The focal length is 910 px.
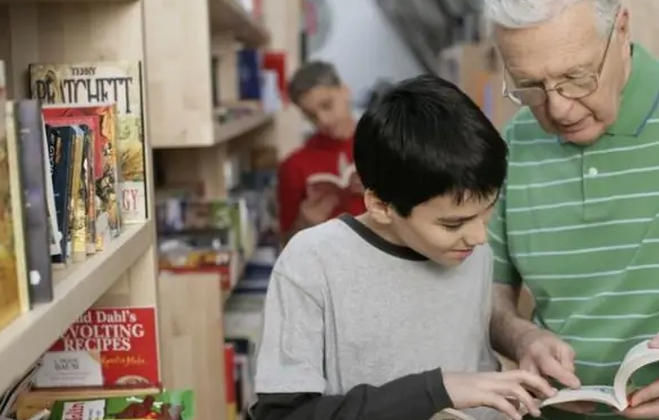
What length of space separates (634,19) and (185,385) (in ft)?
5.37

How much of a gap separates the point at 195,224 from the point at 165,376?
0.76 m

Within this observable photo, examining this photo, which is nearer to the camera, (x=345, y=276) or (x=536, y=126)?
(x=345, y=276)

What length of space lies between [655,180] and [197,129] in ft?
3.55

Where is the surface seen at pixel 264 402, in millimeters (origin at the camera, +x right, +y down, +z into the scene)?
(-84, 248, 1174)

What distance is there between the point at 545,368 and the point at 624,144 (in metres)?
0.37

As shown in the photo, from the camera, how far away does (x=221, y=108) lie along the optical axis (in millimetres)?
3002

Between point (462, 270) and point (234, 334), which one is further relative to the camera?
point (234, 334)

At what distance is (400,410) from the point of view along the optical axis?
1114 mm

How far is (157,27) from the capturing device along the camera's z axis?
6.85 ft

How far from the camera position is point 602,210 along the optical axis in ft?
4.53

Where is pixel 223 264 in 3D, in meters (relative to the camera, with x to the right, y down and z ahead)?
(-0.30, 0.15, 2.54)

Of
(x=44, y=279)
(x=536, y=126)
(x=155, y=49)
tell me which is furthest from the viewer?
(x=155, y=49)

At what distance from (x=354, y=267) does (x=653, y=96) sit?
54 centimetres

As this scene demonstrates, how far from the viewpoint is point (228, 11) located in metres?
2.85

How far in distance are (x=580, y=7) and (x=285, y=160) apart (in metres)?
2.07

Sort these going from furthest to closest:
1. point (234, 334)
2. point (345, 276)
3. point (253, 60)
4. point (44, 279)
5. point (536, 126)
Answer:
1. point (253, 60)
2. point (234, 334)
3. point (536, 126)
4. point (345, 276)
5. point (44, 279)

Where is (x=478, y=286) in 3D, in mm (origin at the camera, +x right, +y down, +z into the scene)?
(217, 112, 1324)

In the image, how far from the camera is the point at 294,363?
118 centimetres

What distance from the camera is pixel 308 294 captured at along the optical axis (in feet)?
3.96

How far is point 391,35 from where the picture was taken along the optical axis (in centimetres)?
783

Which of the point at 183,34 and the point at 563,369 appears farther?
the point at 183,34

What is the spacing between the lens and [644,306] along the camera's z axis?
1340 millimetres
